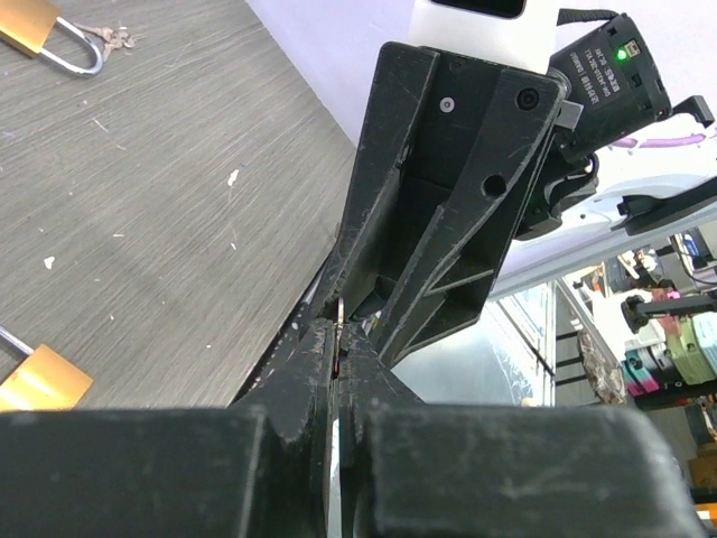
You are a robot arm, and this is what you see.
Estimate the real-world distance between the surface at column 164, row 262 and the surface at column 29, row 327. Report lengths in inches. 5.1
Could you work out the distance between the surface at column 503, row 152 and the surface at column 213, row 489, in inches? 6.3
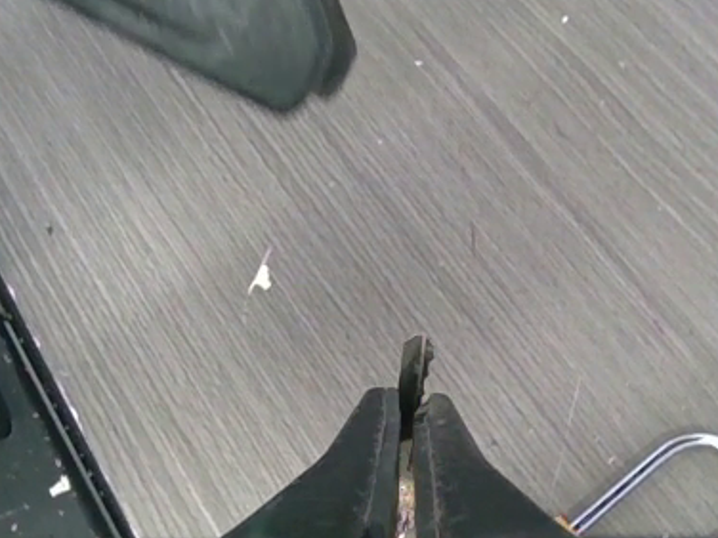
Estimate the real-world distance between the surface at column 356, row 193 and the surface at column 524, row 527. Report lengths in inches. 11.8
Could you work out the distance between the surface at column 190, row 529 and the surface at column 594, row 33, in inches? 11.2
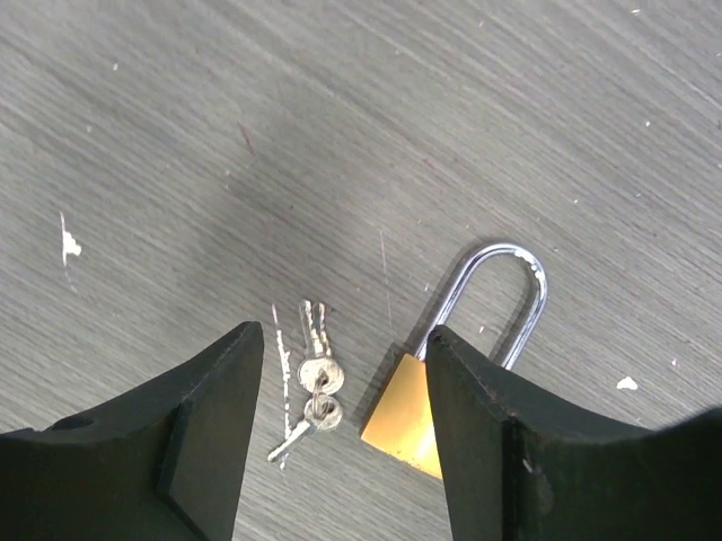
Estimate the real-world distance between the surface at column 641, row 205 and the surface at column 98, row 336. Report lengths in inches. 10.6
Could you work out the distance between the surface at column 534, row 304 and the surface at column 183, row 220, in inches? 6.8
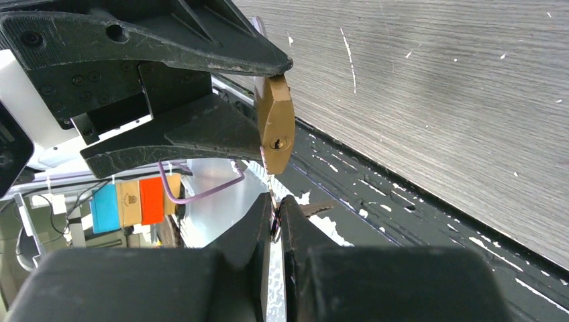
Estimate the real-world distance between the surface at column 189, row 101 and the surface at column 68, row 113. Report lengths in inches. 2.9
Could you work out the distance between the surface at column 109, row 192 and the surface at column 74, row 185, in inches? 3.8
